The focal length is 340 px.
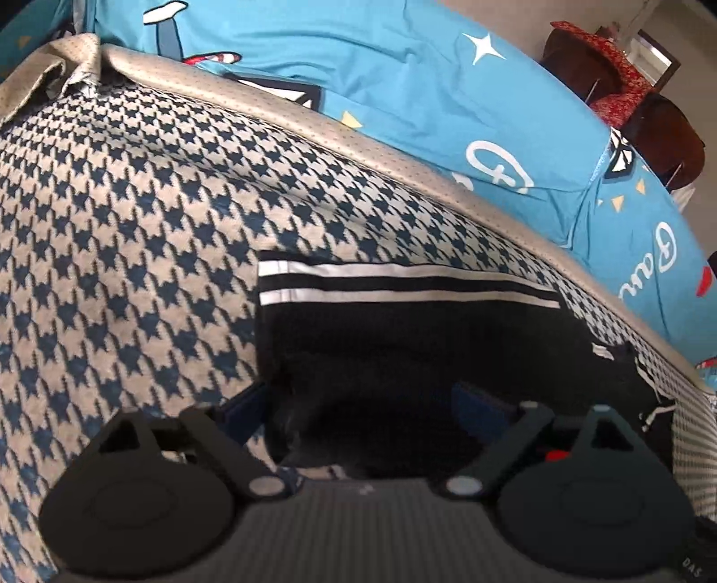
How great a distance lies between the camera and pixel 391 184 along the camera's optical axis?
0.294 m

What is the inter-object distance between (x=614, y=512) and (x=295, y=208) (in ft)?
0.721

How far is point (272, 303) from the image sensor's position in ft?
0.599

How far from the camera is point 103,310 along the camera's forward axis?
0.142 metres

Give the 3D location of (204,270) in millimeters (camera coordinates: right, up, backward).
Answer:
(-94, 23, -179)

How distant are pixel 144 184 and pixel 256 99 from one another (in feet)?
0.475

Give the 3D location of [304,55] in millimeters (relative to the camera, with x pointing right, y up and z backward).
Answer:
(-59, 245, -251)

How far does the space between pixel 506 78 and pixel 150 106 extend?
34.6 centimetres

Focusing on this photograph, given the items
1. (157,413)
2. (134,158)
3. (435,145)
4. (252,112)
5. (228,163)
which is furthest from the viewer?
(435,145)

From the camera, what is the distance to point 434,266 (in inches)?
8.88

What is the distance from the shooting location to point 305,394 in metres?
0.153

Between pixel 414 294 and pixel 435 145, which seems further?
pixel 435 145

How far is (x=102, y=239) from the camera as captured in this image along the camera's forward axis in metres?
0.155

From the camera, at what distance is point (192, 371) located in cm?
15.2

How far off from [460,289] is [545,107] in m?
0.230

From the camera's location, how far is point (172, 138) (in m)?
0.216

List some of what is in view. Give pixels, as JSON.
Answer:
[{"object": "beige edge band", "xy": [359, 149]}]

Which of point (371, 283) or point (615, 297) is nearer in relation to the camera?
point (371, 283)
